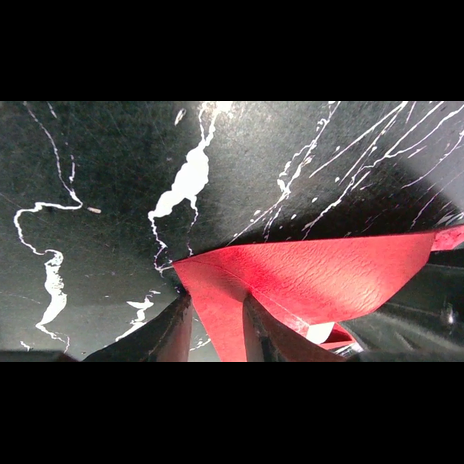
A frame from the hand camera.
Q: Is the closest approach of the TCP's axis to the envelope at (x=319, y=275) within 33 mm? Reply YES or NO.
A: NO
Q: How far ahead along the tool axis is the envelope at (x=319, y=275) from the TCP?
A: About 11 mm.
